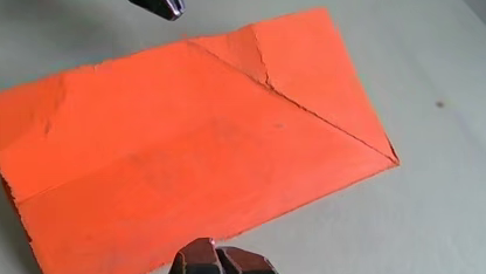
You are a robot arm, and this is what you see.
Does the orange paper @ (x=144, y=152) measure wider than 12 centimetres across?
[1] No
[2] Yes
[1]
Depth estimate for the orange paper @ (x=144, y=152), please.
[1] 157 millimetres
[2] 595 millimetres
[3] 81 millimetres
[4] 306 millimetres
[1]
